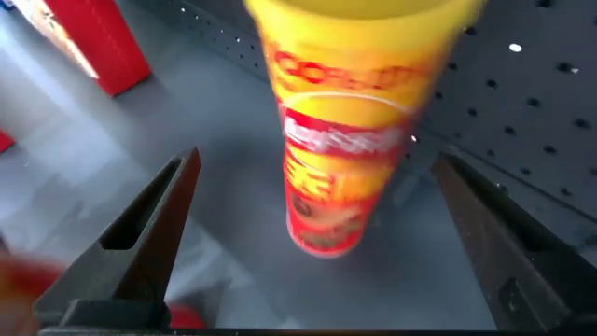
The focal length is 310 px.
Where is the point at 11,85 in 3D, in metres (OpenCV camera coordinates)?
(-0.393, -0.112, 0.411)

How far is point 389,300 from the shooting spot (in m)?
0.234

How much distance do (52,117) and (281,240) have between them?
0.337 metres

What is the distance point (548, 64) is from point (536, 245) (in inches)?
4.90

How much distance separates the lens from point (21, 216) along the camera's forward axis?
0.302 meters

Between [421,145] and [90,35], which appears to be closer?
[421,145]

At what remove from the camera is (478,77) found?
0.184 m

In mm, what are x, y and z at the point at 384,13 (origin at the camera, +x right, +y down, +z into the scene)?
(23, -42, 82)

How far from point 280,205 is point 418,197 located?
0.126m

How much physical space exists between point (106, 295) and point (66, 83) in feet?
1.514

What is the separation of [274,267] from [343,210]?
0.366 feet

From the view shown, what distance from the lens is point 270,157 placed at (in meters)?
0.320

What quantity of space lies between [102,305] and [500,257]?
3.84 inches

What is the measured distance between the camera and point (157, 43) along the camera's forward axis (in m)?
0.437

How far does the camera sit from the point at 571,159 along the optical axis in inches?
6.87

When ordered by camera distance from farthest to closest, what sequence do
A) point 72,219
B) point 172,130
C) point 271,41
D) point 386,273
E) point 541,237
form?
1. point 172,130
2. point 72,219
3. point 386,273
4. point 271,41
5. point 541,237

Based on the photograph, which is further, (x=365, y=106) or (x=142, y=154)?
(x=142, y=154)

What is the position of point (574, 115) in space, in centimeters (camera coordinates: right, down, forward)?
(14.6, -2.8, 16.1)

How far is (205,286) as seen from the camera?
0.828ft

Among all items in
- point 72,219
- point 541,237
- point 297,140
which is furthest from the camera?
point 72,219

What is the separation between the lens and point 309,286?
244 millimetres

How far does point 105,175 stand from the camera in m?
0.324

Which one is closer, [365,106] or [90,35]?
[365,106]
